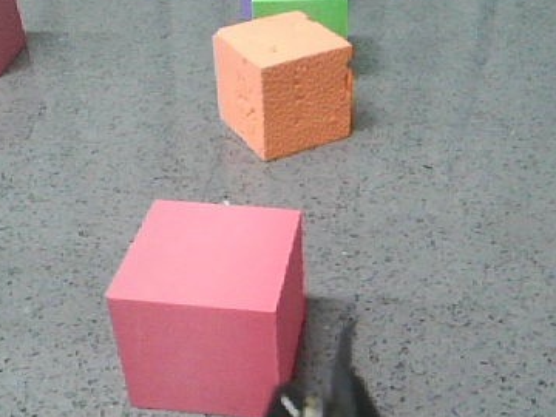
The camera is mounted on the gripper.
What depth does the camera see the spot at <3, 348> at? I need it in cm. 33.5 cm.
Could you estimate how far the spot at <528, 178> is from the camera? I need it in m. 0.423 m.
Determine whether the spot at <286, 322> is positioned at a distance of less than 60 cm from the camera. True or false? True.
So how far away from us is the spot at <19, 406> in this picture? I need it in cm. 30.8 cm.
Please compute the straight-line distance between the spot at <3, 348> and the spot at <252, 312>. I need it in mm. 134 mm.
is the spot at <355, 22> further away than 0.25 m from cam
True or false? True.
